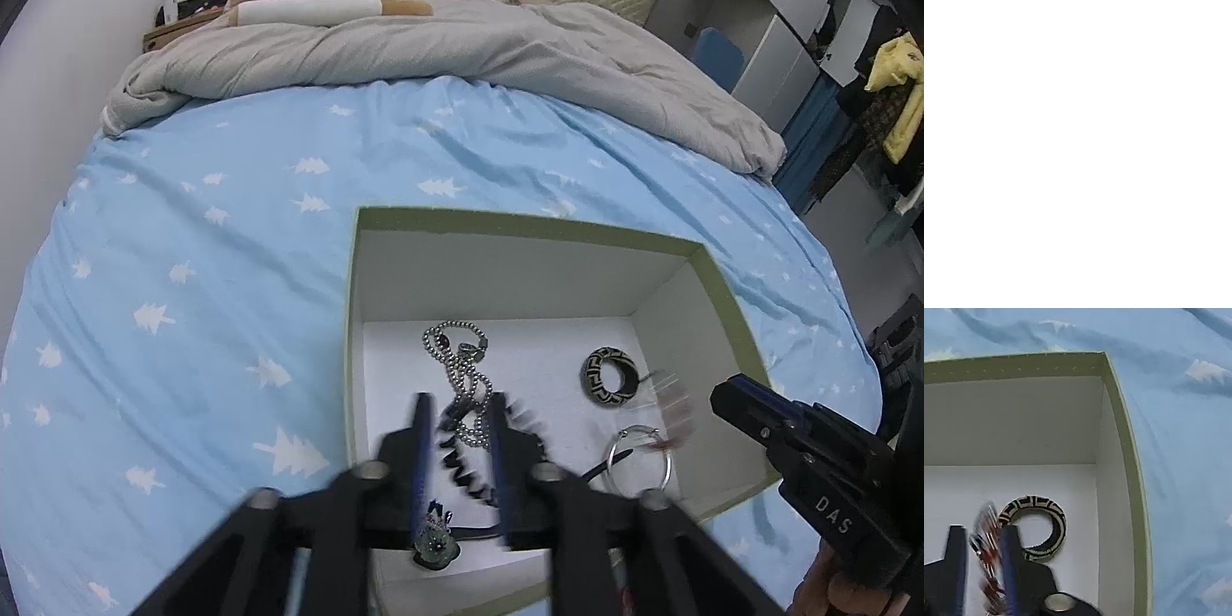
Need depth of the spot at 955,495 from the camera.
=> It's 9.8 inches away.
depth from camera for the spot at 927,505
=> About 9.5 inches.
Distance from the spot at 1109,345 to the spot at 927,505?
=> I get 9.1 inches.
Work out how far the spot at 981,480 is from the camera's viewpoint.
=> The camera is 10.1 inches from the spot at 981,480.
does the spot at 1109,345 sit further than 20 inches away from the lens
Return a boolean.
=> false
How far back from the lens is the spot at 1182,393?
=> About 12.2 inches from the camera.
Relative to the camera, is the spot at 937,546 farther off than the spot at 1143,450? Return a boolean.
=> false
